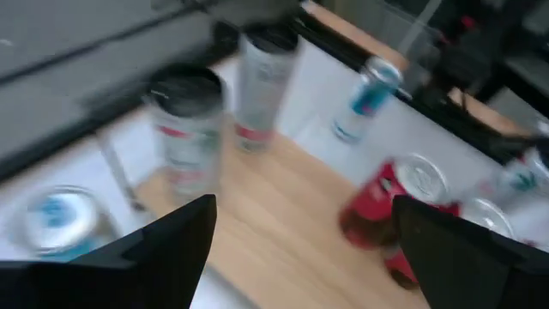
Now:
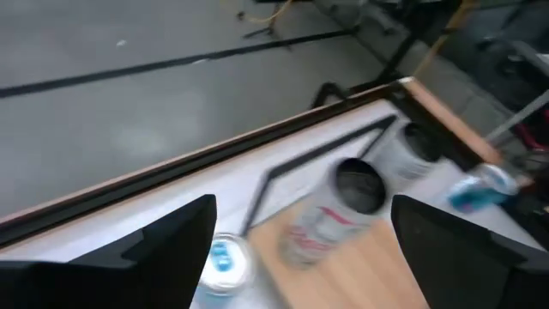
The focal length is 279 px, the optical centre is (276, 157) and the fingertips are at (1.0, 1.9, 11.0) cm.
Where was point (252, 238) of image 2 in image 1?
[139, 196]
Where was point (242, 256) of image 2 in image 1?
[83, 205]
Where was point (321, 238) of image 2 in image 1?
[185, 166]
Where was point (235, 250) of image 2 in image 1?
[75, 201]
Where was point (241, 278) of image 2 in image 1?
[84, 227]
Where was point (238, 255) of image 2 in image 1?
[79, 205]
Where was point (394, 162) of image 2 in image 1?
[251, 67]
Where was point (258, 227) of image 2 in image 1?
[143, 185]
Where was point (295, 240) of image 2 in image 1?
[171, 181]
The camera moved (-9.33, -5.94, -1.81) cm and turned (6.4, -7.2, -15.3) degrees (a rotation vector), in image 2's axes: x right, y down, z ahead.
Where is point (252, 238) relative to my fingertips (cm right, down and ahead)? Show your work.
Same point in image 1: (139, 196)
Lens distortion: small
With the camera's turn undone = (139, 196) rotated by (-6.4, 7.2, 15.3) degrees = (169, 193)
Disparity in x = 169 - 252 = -83 px
Pixels from centre = 169 - 276 = -107 px
Depth = (focal length * move right - pixels from centre * move ahead) / disparity = (279 * (-9.33) - (-107) * (-1.81)) / (-83) = (-2603.07 - 193.67) / (-83) = -2796.74 / (-83) = 33.7 cm
Right of the camera = (x - centre x) * depth / focal length = (252 - 276) * 33.7 / 279 = -2.9 cm
Down from the camera = (y - centre y) * depth / focal length = (238 - 157) * 33.7 / 279 = 9.8 cm
Offset = (right, down, depth) - fingertips = (-2.9, 9.8, 33.7) - (1.0, 1.9, 11.0) = (-3.9, 7.9, 22.7) cm
Between the fingers? no
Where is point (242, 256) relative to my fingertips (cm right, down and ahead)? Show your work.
Same point in image 1: (83, 205)
Lens distortion: small
With the camera's turn undone = (83, 205) rotated by (-6.4, 7.2, 15.3) degrees = (119, 187)
Disparity in x = 119 - 242 = -123 px
Pixels from centre = 119 - 276 = -157 px
Depth = (focal length * move right - pixels from centre * move ahead) / disparity = (279 * (-9.33) - (-157) * (-1.81)) / (-123) = (-2603.07 - 284.17) / (-123) = -2887.24 / (-123) = 23.5 cm
Right of the camera = (x - centre x) * depth / focal length = (242 - 276) * 23.5 / 279 = -2.9 cm
Down from the camera = (y - centre y) * depth / focal length = (256 - 157) * 23.5 / 279 = 8.3 cm
Offset = (right, down, depth) - fingertips = (-2.9, 8.3, 23.5) - (1.0, 1.9, 11.0) = (-3.9, 6.4, 12.5) cm
Between the fingers? no
